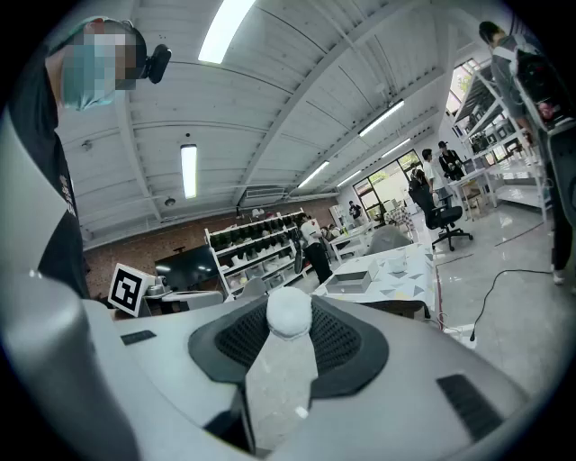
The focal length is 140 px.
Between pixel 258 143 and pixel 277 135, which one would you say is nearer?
pixel 277 135

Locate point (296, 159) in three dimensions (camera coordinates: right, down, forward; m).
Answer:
(0.159, -1.806, 3.328)

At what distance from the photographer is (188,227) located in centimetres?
298.1

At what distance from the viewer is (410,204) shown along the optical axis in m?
4.426

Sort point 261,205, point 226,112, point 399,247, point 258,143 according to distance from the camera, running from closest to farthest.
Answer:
point 399,247 → point 226,112 → point 258,143 → point 261,205

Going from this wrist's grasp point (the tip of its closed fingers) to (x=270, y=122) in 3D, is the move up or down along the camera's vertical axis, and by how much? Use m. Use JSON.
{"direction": "up", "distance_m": 1.819}

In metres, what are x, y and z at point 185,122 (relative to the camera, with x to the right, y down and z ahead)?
(-1.373, -1.400, 1.231)

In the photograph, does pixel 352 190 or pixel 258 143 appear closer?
pixel 258 143

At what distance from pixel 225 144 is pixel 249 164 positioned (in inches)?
30.26

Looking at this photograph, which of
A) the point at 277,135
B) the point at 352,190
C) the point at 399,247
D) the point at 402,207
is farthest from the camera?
the point at 352,190

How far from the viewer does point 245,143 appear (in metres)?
2.138

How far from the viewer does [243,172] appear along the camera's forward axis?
115.69 inches

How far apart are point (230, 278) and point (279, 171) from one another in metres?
2.959

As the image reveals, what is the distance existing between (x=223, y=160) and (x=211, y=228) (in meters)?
1.825

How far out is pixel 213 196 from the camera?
3282mm

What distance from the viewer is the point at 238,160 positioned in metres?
2.497

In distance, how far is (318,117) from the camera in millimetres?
2129

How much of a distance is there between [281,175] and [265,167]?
0.749 m

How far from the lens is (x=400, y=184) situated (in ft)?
13.990

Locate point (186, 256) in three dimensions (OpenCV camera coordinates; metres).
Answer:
(-2.185, 0.583, 2.417)

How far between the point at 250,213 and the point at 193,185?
188.3 centimetres

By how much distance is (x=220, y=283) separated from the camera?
2703 millimetres

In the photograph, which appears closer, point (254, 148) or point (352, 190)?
point (254, 148)

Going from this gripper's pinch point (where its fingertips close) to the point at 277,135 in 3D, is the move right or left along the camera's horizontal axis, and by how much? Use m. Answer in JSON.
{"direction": "left", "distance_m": 0.208}

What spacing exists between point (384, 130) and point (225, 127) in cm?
433.4

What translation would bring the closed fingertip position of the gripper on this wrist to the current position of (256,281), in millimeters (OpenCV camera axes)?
(-477, 710, 1742)

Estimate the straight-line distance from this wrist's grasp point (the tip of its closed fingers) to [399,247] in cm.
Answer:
148.3
